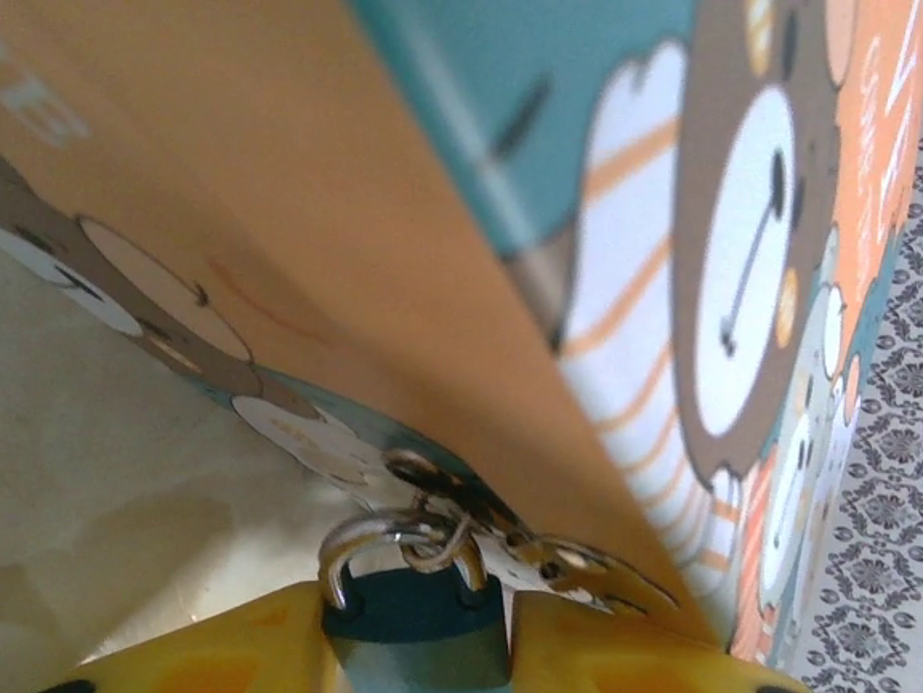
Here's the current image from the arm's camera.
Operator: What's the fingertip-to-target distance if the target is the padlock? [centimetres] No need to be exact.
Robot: I'd put it at 1 centimetre.
